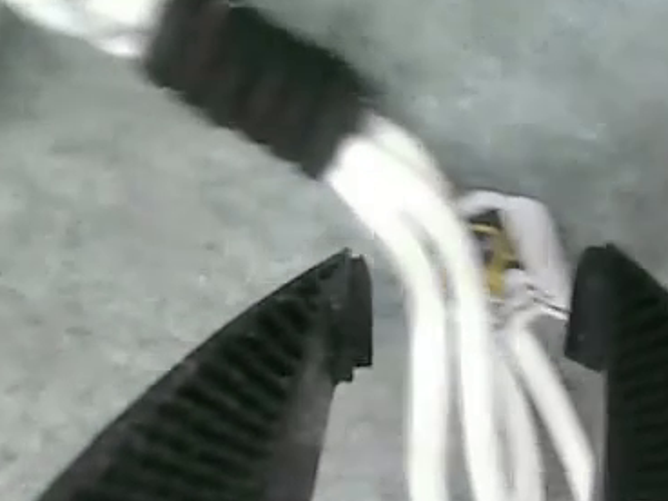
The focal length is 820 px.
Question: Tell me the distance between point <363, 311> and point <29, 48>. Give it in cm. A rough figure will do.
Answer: 6 centimeters

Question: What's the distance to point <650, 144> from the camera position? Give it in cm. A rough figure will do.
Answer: 12 centimeters

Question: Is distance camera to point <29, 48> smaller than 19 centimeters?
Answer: Yes

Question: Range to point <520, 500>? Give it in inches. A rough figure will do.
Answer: 6 inches

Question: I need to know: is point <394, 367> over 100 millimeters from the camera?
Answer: Yes

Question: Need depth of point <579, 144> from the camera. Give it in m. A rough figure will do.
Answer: 0.12 meters

